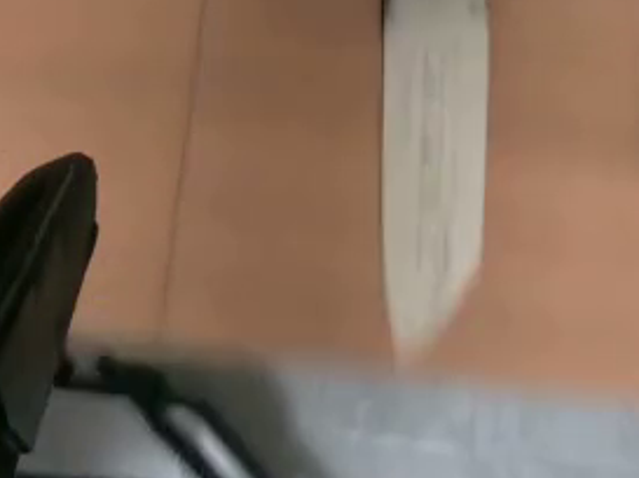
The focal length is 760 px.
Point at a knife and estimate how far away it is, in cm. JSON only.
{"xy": [436, 31], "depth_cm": 31.7}
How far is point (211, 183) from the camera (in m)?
0.327
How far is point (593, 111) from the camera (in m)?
0.325
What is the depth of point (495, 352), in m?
0.314
